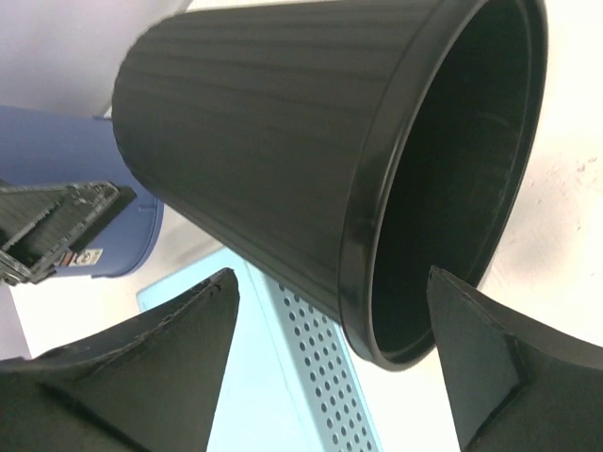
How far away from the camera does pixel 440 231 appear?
0.302m

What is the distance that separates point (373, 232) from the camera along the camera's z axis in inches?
6.10

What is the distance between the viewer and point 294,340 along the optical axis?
37.4 cm

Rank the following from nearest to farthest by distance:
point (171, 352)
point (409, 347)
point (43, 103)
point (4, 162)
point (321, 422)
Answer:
point (171, 352) → point (409, 347) → point (321, 422) → point (4, 162) → point (43, 103)

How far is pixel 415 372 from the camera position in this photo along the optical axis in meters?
0.391

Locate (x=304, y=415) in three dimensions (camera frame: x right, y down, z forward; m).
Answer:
(0.003, 0.168, 0.358)

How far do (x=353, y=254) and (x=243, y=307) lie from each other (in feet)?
0.838

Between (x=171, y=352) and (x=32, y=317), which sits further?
(x=32, y=317)

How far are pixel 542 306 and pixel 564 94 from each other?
179 millimetres

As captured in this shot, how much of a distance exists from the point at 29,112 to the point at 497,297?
56.5 cm

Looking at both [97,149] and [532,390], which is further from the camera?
[97,149]

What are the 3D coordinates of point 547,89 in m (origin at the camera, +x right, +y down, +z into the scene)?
(0.207, -0.115, 0.324)

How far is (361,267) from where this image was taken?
0.535 feet

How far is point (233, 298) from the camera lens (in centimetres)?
14.2

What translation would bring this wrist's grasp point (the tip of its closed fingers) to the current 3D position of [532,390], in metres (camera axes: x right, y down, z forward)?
(0.029, 0.010, -0.081)

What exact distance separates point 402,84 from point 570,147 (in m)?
0.249

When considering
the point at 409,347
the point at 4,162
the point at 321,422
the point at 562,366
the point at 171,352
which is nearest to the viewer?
the point at 562,366

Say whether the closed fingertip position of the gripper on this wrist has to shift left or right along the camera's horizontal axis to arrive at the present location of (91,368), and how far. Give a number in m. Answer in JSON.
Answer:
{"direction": "left", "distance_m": 0.043}

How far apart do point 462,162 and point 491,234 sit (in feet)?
0.192

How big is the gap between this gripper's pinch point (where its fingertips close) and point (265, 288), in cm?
24.2

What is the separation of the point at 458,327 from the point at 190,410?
0.243ft

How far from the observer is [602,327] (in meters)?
0.306

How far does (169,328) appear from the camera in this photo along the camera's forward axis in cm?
9.2

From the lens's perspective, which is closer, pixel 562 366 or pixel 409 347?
pixel 562 366

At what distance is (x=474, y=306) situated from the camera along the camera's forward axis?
10.0 centimetres

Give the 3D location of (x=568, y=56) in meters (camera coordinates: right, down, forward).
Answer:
(0.220, -0.140, 0.316)

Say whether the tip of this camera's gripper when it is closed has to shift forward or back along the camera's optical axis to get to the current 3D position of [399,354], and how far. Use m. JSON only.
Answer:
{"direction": "forward", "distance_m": 0.077}
